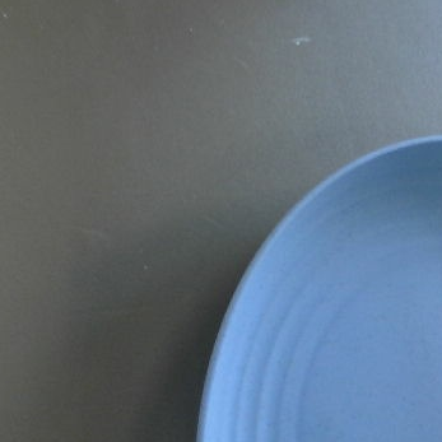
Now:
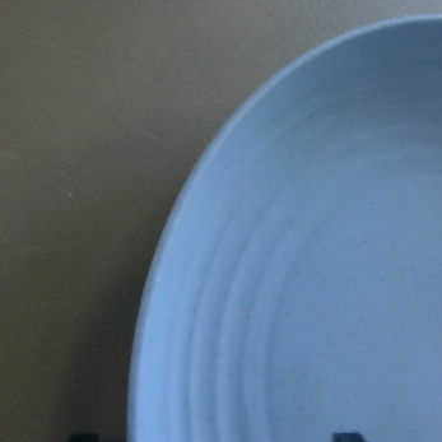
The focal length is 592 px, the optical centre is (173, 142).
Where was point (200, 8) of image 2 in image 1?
[254, 113]
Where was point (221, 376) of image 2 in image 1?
[262, 424]
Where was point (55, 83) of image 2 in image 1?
[137, 175]
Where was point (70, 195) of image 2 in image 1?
[146, 268]
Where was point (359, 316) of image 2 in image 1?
[376, 380]
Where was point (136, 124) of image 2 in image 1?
[200, 210]
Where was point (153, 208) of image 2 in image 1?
[211, 281]
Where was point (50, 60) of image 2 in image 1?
[134, 155]
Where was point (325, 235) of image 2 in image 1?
[350, 310]
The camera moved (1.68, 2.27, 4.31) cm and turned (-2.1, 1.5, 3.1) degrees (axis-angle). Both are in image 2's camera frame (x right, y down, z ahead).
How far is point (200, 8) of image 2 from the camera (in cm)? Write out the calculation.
In image 1: (254, 113)
Lens distortion: small
Without the rotation = (254, 113) rotated by (2.1, -1.5, -3.1) degrees = (236, 87)
Shift in y = 87 − 8 = 79 px
Pixels from centre = 87 − 142 = -55 px
Depth = (focal length × move down − pixels from centre × move ahead) ÷ shift = (592 × 2.27 − (-55) × 4.31) ÷ 79 = (1343.84 − (-237.05)) ÷ 79 = 1580.89 ÷ 79 = 20.0 cm
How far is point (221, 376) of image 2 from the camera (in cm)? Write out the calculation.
In image 1: (262, 424)
Lens distortion: small
Without the rotation = (262, 424) rotated by (2.1, -1.5, -3.1) degrees = (259, 392)
Shift in x = 259 − 221 = 38 px
Pixels from centre = 259 − 173 = 86 px
Depth = (focal length × move right − pixels from centre × move ahead) ÷ shift = (592 × 1.68 − 86 × 4.31) ÷ 38 = (994.56 − 370.66) ÷ 38 = 623.9 ÷ 38 = 16.4 cm
